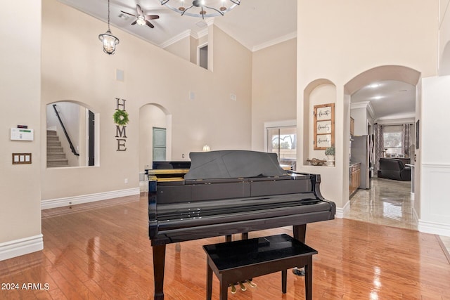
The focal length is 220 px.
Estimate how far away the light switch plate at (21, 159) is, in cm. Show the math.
Edges: (12, 158), (31, 158)
Actual size ~ 21.3 cm
Apparent size = 31 - 12 = 19 px
Distance = focal length * actual size / apparent size = 220 * 21.3 / 19 = 246.6 cm
